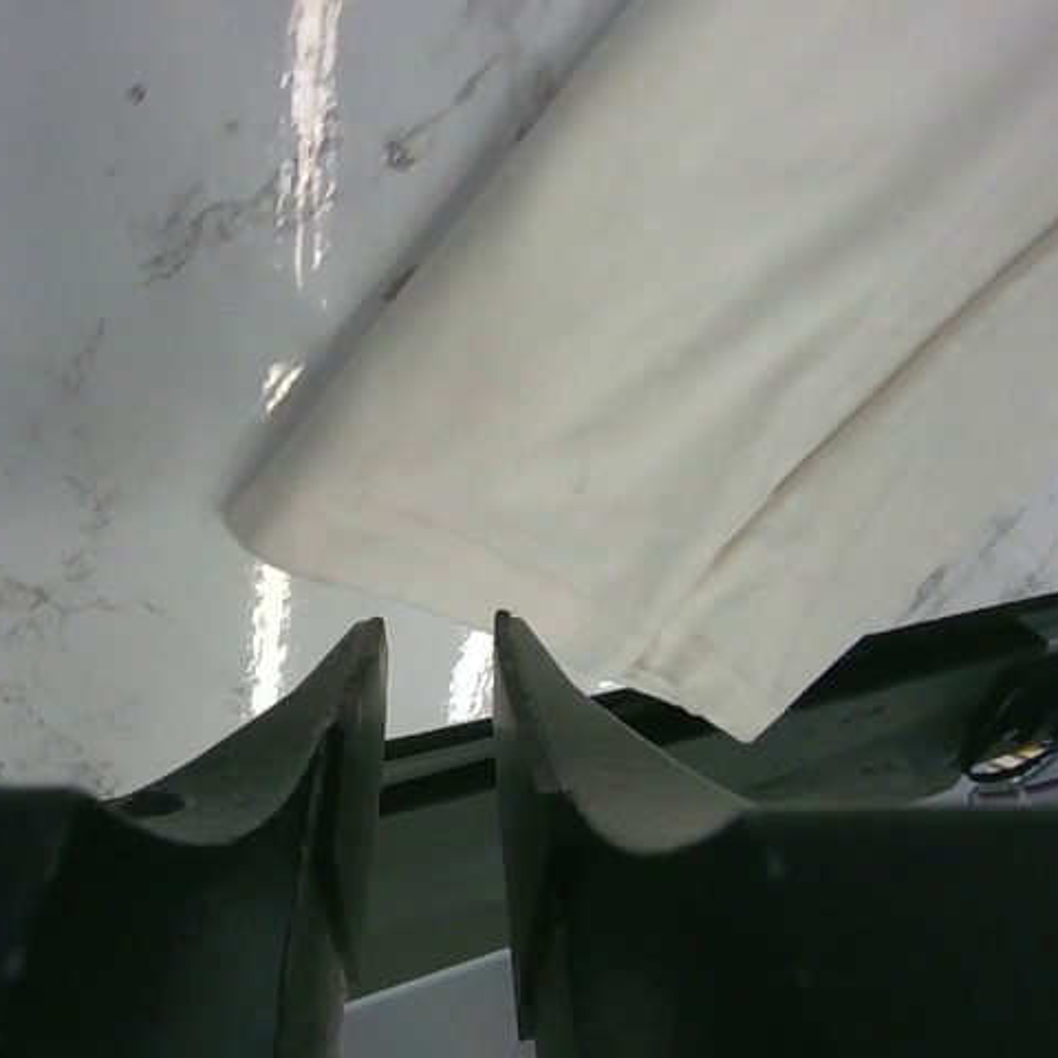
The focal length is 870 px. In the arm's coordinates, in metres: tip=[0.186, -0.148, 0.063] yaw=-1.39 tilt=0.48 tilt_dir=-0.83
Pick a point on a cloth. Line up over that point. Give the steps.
Cloth: at (787, 298)
Spot straight below the gripper: (335, 481)
Gap right in the picture: about 0.118 m
Gap up in the picture: about 0.024 m
Picture right, in the arm's axes = (cos(yaw), sin(yaw)) = (cos(-1.39), sin(-1.39)) = (0.180, -0.984)
Picture up, in the arm's axes = (-sin(yaw), cos(yaw)) = (0.984, 0.180)
Move = gap right * picture right + gap up * picture up = 0.118 * (0.180, -0.984) + 0.024 * (0.984, 0.180) = (0.045, -0.112) m
Goal = tip + move = (0.186, -0.148) + (0.045, -0.112) = (0.231, -0.260) m
Length of the move = sqrt(0.045^2 + (-0.112)^2) = 0.121 m
Lined up before moving (within 0.02 m)? 0.121 >= 0.02, so no
